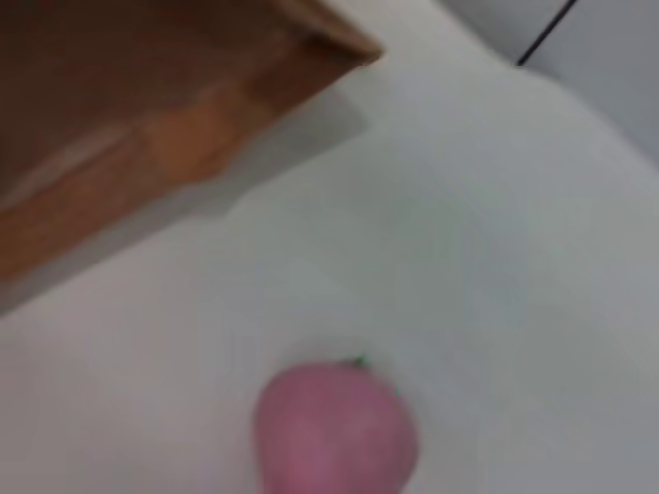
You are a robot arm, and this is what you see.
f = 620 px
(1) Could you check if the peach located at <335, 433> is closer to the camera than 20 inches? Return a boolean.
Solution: true
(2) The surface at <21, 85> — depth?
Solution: 11.4 inches
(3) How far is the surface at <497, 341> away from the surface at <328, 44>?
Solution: 7.0 inches
